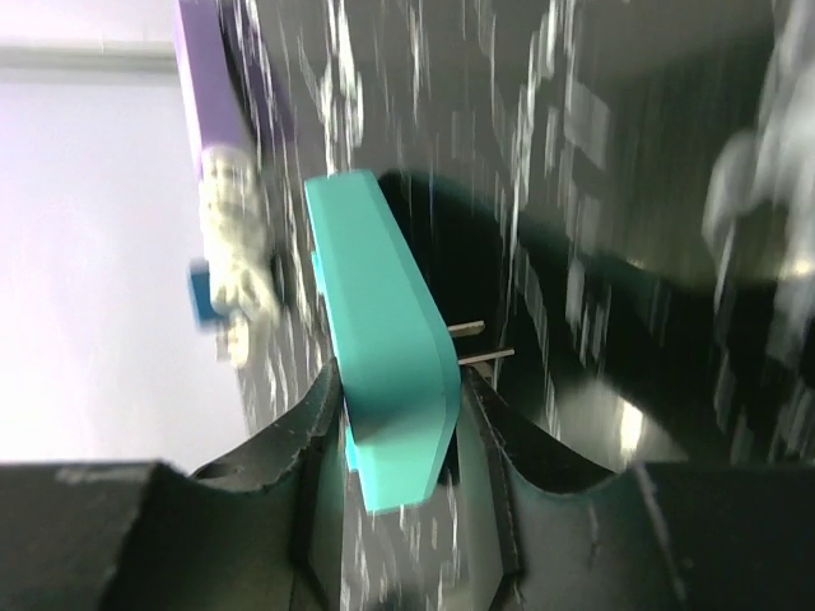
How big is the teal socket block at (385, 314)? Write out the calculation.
Real size ≈ 13.9 cm
Edges: (360, 171), (419, 502)
Apparent size = √((419 − 360)² + (502 − 171)²) = 336 px
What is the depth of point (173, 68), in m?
0.696
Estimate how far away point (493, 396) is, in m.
0.115
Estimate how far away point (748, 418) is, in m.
0.097
